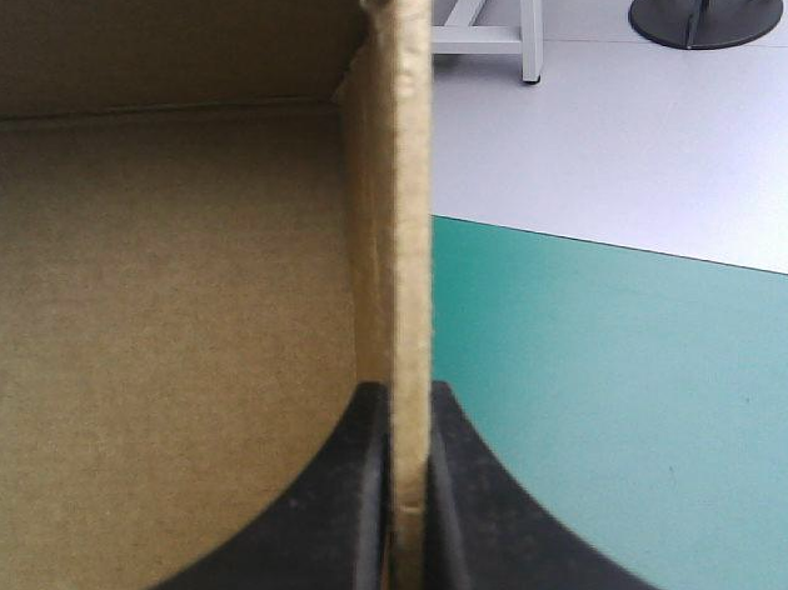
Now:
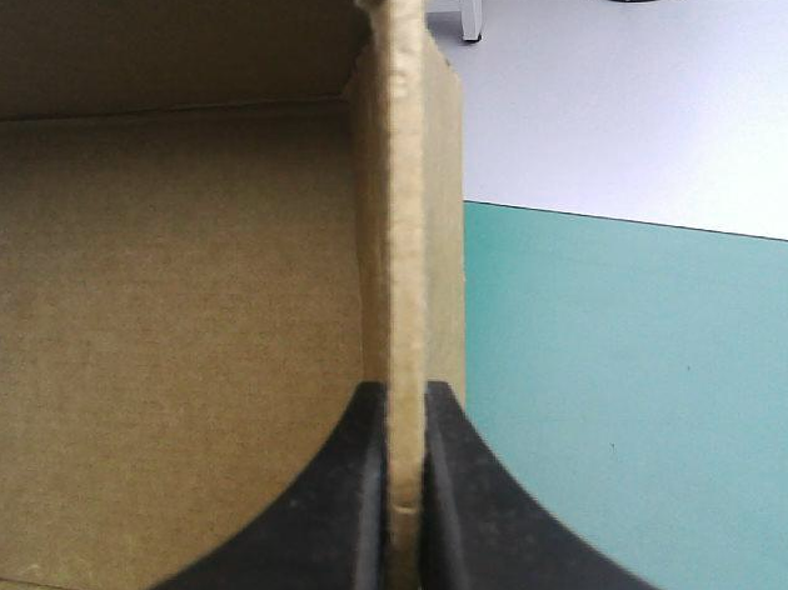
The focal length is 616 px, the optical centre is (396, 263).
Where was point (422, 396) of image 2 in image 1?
moved
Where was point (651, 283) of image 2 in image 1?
[709, 317]
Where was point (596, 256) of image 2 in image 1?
[655, 289]
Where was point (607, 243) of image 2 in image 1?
[667, 277]
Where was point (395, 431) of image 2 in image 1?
moved
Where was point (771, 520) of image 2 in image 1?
out of view
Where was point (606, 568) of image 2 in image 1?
on the gripper
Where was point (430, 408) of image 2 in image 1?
on the gripper
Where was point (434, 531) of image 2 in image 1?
on the gripper
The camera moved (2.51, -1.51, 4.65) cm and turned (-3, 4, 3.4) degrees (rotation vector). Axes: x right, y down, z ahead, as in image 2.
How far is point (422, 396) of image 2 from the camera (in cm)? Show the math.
In image 1: it moved, so can't triangulate
Depth ~ 9.6 cm
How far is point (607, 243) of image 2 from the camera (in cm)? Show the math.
In image 1: (667, 277)
Lens distortion: small
Corrected for the turn = (667, 277) rotated by (3, -4, -3.4) degrees = (617, 230)
Shift in y = 230 - 243 = -13 px
Pixels from centre = 230 - 263 = -33 px
Depth = (focal length * move down - pixels from centre * move ahead) / shift = (616 * (-1.51) - (-33) * 4.65) / (-13) = (-930.16 - (-153.45)) / (-13) = -776.71 / (-13) = 59.7 cm
